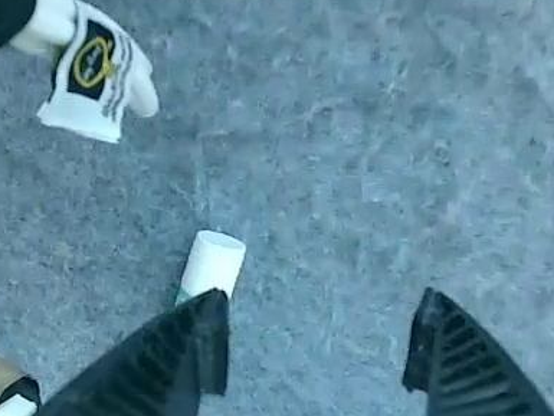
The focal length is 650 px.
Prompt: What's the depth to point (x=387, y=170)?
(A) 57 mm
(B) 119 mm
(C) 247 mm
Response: C

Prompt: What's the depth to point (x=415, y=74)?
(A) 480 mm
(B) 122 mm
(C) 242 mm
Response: C

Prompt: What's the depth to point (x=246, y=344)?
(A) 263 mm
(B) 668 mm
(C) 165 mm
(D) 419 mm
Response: A

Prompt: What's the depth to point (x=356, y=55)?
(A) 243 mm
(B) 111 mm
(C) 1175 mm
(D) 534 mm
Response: A

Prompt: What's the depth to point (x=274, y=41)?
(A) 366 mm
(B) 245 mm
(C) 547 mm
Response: B

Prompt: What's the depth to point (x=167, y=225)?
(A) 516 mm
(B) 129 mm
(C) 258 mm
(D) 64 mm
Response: C

